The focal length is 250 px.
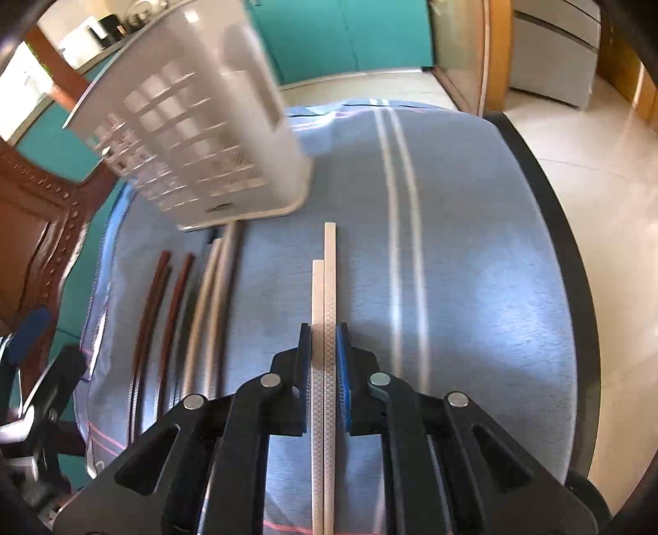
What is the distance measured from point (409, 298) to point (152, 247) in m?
0.239

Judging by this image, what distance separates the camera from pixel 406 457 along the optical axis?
0.151 ft

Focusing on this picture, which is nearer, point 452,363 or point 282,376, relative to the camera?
point 282,376

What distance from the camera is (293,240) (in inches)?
6.66

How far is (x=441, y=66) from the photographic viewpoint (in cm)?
84.7

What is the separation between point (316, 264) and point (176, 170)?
4.61 inches

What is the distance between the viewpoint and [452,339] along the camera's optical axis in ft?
0.370

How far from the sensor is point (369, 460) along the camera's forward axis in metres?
0.098

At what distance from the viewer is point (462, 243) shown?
135 millimetres

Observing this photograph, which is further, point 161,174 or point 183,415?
point 161,174

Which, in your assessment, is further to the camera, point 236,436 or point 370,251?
point 370,251

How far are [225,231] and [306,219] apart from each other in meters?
0.069

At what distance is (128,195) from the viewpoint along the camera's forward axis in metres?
0.236

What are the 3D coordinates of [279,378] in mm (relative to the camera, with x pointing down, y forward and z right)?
(37, 79, -15)

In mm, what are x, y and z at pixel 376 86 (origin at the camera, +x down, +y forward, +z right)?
(-885, 990, 251)

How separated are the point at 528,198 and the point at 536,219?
0.76 inches

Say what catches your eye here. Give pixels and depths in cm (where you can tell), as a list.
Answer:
- dark wooden chair seat (547,214)
- basket (214,136): 12.2 cm

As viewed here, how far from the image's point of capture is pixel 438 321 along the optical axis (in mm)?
119
